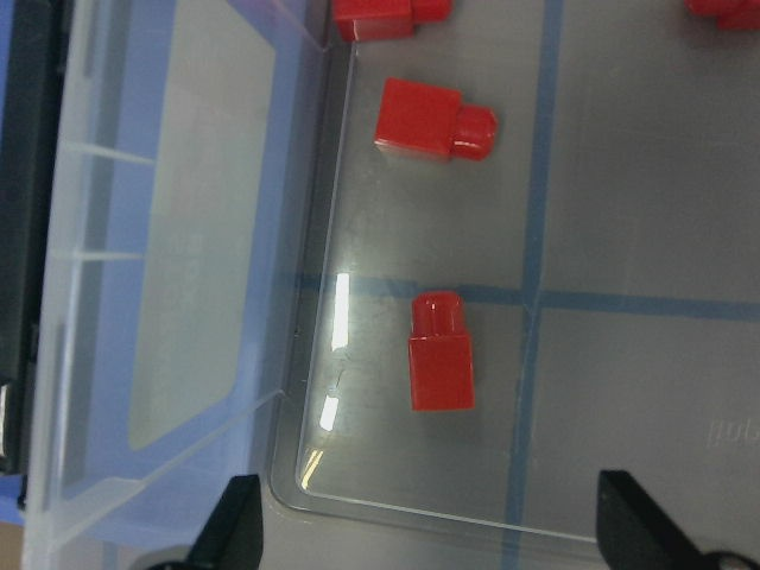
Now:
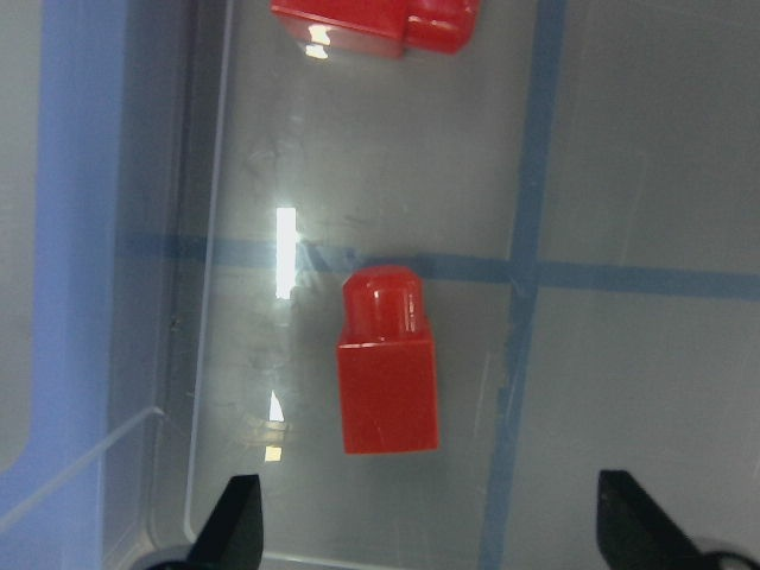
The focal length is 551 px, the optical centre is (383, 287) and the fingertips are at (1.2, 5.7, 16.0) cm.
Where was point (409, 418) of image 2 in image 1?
[454, 386]
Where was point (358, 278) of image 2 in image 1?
[421, 297]
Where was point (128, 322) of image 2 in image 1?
[275, 327]
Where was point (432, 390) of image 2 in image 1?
[469, 368]
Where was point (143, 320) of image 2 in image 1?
[281, 327]
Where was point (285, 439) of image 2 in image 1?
[368, 410]
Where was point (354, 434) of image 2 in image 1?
[418, 396]
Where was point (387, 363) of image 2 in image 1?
[440, 350]
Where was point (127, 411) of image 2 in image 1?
[268, 387]
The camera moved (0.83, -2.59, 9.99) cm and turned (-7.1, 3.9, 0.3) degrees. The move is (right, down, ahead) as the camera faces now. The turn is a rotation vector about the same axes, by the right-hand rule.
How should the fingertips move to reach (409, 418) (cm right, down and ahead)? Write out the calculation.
Match in image 1: (454, 386)
Lens distortion: small
With the camera's turn undone = (454, 386) rotated by (7.1, -3.9, -0.3) degrees = (416, 316)
Shift in y = 316 - 418 = -102 px
Pixels from centre = 316 - 287 = 29 px
Depth = (focal length · move down - pixels from centre · move ahead) / shift = (551 · (-2.59) - 29 · 9.99) / (-102) = (-1427.09 - 289.71) / (-102) = -1716.8 / (-102) = 16.8 cm
Right of the camera = (x - centre x) · depth / focal length = (409 - 383) · 16.8 / 551 = 0.8 cm
Down from the camera = (y - centre y) · depth / focal length = (418 - 287) · 16.8 / 551 = 4.0 cm
From the fingertips = (right, down, depth) - fingertips = (0.8, 4.0, 16.8) - (1.2, 5.7, 16.0) = (-0.4, -1.7, 0.8) cm
If I closed now, would that point be between the fingertips? maybe
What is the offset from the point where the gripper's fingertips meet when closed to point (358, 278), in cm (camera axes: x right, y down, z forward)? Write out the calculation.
Match in image 1: (421, 297)
Lens distortion: small
With the camera's turn undone = (421, 297) rotated by (7.1, -3.9, -0.3) degrees = (383, 228)
Shift in y = 228 - 278 = -50 px
Pixels from centre = 228 - 287 = -59 px
Depth = (focal length · move down - pixels from centre · move ahead) / shift = (551 · (-2.59) - (-59) · 9.99) / (-50) = (-1427.09 - (-589.41)) / (-50) = -837.68 / (-50) = 16.8 cm
Right of the camera = (x - centre x) · depth / focal length = (358 - 383) · 16.8 / 551 = -0.8 cm
Down from the camera = (y - centre y) · depth / focal length = (278 - 287) · 16.8 / 551 = -0.3 cm
From the fingertips = (right, down, depth) - fingertips = (-0.8, -0.3, 16.8) - (1.2, 5.7, 16.0) = (-2.0, -6.0, 0.8) cm
If I closed now, would that point be between the fingertips? no
